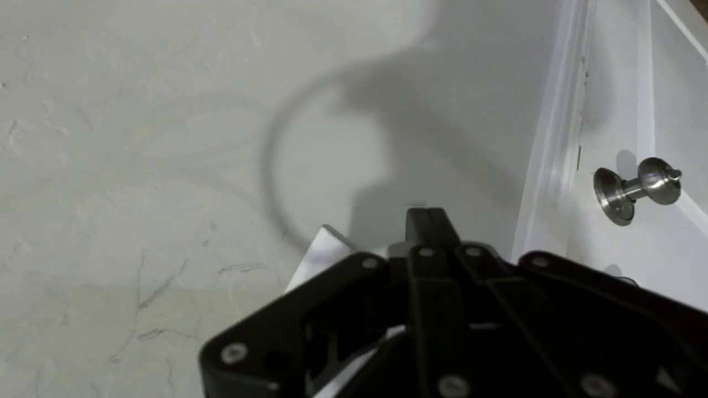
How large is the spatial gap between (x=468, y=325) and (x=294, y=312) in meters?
0.04

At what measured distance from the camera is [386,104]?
31.4 centimetres

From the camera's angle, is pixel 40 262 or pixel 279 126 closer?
pixel 40 262

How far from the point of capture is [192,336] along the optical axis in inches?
7.66

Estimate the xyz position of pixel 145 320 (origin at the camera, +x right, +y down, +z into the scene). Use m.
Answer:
(-0.097, 0.055, 0.188)

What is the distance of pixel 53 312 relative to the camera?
0.17 meters

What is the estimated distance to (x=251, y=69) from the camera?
263 mm

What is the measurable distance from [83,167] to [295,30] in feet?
0.56

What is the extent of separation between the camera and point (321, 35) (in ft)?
1.00

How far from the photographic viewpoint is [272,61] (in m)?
0.27

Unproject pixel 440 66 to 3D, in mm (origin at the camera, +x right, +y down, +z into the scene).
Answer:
(76, -121, 366)

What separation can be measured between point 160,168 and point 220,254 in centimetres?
5.5

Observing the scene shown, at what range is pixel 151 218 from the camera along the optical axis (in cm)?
20.3

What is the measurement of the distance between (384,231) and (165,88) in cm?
15.7

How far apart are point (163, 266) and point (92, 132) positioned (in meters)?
0.08

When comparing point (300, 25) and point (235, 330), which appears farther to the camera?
point (300, 25)

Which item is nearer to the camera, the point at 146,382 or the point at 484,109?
the point at 146,382

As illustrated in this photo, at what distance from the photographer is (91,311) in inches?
7.05

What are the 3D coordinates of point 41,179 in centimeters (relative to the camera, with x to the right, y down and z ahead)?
(-14.4, -1.0, 18.6)

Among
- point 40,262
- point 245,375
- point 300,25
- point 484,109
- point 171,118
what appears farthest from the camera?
point 484,109

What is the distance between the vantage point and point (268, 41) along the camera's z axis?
0.912 feet

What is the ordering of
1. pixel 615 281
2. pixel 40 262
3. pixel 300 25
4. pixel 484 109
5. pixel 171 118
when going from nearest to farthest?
pixel 615 281, pixel 40 262, pixel 171 118, pixel 300 25, pixel 484 109

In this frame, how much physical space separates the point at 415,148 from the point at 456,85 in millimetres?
96
